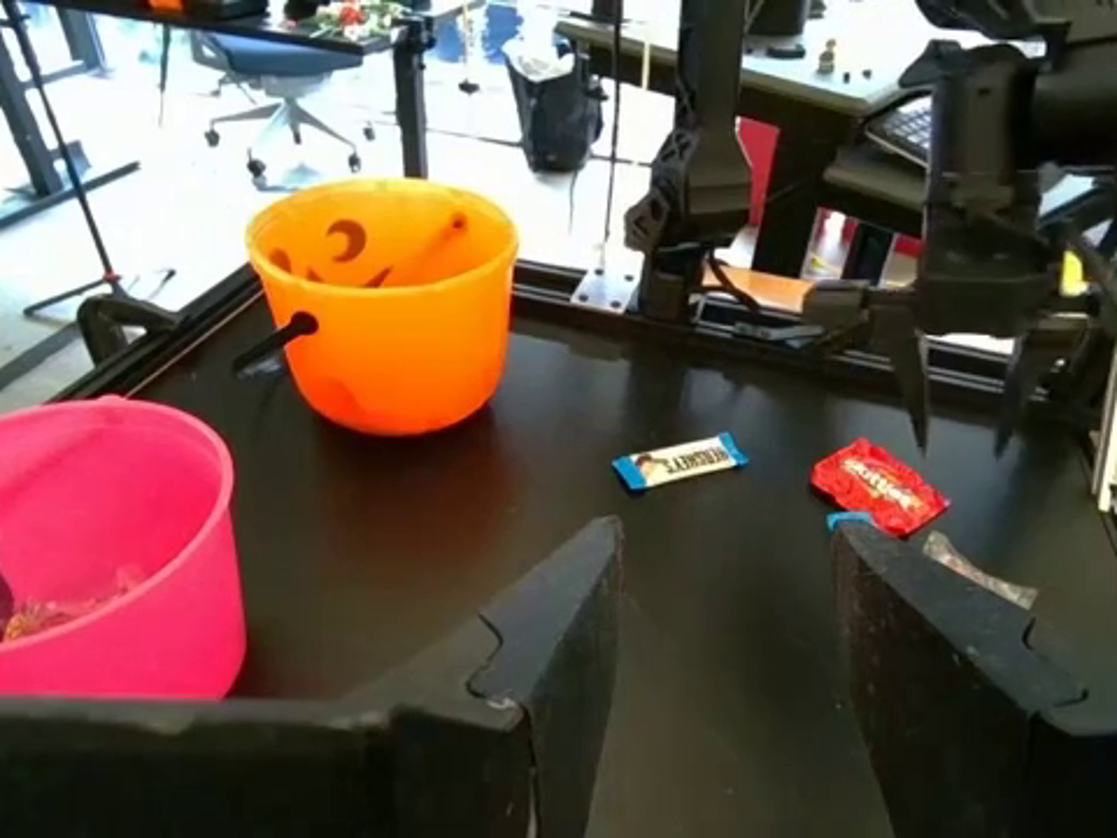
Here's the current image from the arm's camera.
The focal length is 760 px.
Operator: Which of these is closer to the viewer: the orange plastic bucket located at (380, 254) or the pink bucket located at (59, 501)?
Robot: pink bucket
